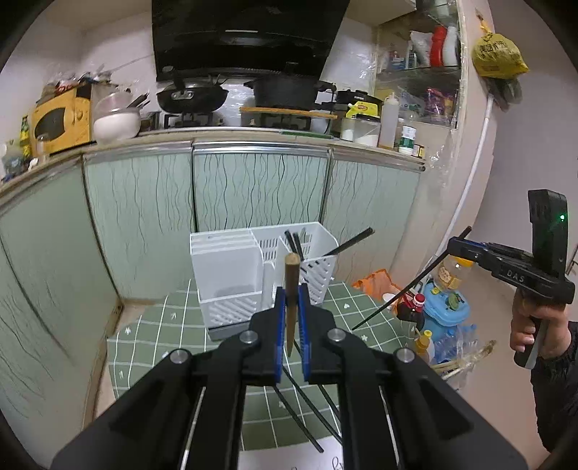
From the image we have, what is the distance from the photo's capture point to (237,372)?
60mm

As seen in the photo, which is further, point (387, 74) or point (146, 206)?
point (387, 74)

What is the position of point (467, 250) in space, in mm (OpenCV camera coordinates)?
(201, 11, 190)

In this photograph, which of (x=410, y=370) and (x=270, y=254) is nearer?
(x=410, y=370)

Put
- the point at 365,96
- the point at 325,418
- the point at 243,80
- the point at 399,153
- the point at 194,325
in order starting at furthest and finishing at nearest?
the point at 243,80, the point at 365,96, the point at 399,153, the point at 194,325, the point at 325,418

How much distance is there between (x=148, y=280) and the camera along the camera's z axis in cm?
80.1

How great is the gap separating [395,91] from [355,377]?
4.441 ft

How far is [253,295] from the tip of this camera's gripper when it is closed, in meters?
0.235

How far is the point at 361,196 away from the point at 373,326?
20.03 inches

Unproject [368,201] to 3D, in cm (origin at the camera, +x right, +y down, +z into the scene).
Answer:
(30.8, -15.0, 81.4)

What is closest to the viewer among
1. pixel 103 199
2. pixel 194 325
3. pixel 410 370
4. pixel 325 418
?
pixel 410 370

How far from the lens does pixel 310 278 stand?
0.386m

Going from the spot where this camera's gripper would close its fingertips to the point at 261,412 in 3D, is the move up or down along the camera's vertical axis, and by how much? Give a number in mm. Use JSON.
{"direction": "down", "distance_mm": 228}

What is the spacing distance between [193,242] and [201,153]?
0.428m

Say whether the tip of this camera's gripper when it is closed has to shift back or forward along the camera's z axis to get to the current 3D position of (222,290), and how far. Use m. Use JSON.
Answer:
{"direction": "forward", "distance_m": 0.217}

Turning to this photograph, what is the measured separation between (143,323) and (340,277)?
2.669 ft

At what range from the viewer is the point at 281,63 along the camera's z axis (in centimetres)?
88.0

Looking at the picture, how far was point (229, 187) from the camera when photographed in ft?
2.281

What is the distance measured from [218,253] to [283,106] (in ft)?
2.437

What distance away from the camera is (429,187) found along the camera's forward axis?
77.6 cm

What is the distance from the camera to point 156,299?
34.01 inches

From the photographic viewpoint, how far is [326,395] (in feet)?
0.974

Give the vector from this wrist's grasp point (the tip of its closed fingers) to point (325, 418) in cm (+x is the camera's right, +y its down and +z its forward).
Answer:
(5.8, 24.3, 13.3)

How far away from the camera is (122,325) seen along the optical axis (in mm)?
767

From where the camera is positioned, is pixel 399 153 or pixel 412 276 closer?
pixel 399 153

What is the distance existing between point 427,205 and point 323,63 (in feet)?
2.865

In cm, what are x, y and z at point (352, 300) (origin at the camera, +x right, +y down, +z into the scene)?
(15.4, 14.5, 51.6)
